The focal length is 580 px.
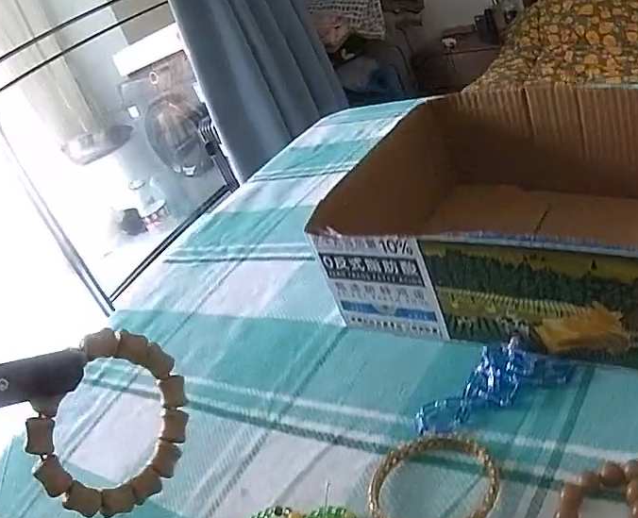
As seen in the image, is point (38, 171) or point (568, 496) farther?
point (38, 171)

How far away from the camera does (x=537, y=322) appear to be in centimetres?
30.3

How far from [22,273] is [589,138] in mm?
2851

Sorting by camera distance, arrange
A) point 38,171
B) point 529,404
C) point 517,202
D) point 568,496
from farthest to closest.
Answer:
1. point 38,171
2. point 517,202
3. point 529,404
4. point 568,496

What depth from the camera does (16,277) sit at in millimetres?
2693

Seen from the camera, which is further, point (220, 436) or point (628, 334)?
point (220, 436)

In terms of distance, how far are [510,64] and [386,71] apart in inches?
26.00

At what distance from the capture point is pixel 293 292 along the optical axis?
0.48 m

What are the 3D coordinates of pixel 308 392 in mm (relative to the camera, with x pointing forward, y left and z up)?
(367, 7, -86)

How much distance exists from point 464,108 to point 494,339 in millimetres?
223

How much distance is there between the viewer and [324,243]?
37.2 centimetres

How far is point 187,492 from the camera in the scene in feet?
1.09

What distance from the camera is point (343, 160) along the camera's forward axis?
700mm

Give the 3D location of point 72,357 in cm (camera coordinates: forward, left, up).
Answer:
(23.2, 10.7, -3.7)

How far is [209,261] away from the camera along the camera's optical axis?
59.6 cm

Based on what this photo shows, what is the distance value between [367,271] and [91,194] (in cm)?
302.4

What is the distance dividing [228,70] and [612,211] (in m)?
1.67

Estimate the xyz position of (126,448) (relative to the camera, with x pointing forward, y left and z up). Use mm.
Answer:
(393, 144, -132)

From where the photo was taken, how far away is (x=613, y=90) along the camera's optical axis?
0.38 metres

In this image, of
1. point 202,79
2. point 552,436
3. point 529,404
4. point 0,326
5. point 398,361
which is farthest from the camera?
point 0,326

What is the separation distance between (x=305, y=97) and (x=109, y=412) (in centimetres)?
172.6

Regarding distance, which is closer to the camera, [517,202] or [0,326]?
[517,202]

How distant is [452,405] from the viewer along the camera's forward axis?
307mm
